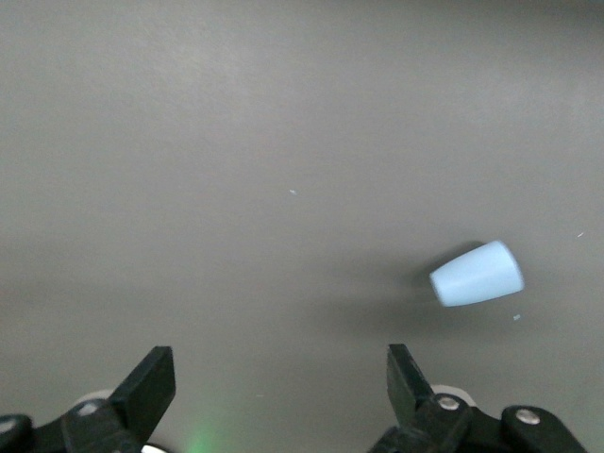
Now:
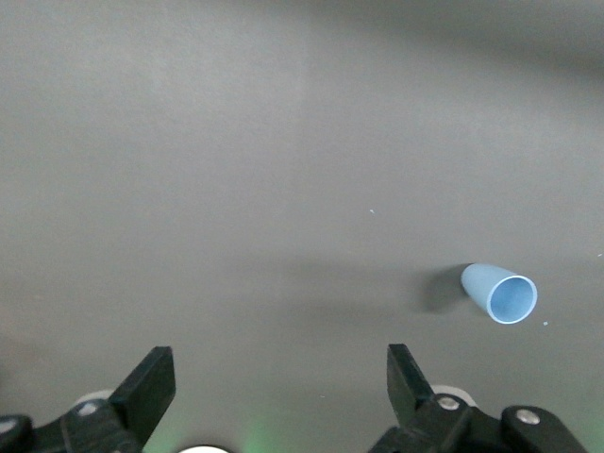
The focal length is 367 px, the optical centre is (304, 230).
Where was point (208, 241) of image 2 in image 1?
[121, 230]
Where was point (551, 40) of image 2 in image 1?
out of view
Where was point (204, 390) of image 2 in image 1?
hidden
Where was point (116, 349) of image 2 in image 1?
[44, 343]
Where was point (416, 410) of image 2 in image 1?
on the gripper
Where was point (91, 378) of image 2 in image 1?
[23, 372]
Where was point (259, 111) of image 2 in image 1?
[158, 90]
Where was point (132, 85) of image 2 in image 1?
[27, 72]
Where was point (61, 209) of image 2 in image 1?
out of view
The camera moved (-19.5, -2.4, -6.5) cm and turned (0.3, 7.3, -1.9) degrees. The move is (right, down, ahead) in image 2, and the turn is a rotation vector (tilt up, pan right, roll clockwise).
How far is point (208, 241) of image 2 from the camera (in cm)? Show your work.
Same point in image 1: (121, 230)
Lens distortion: small
Corrected for the turn = (121, 230) rotated by (-0.3, -7.3, 1.9) degrees = (58, 225)
Parallax in x = 58 - 208 = -150 px
Pixels from centre = 58 - 304 = -246 px
Depth = (focal length × move right - pixels from centre × move ahead) / parallax = (367 × (-19.5) - (-246) × (-6.5)) / (-150) = (-7156.5 - 1599) / (-150) = -8755.5 / (-150) = 58.4 cm
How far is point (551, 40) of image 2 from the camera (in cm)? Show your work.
Same point in image 1: out of view, so can't triangulate
Estimated depth ≈ 57.6 cm
